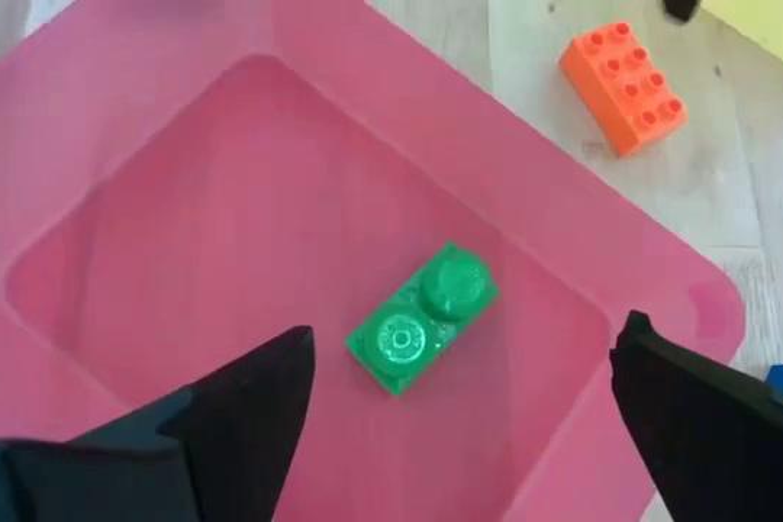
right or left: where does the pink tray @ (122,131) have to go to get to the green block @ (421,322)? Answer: Right
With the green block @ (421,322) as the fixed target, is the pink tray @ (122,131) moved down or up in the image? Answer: Down
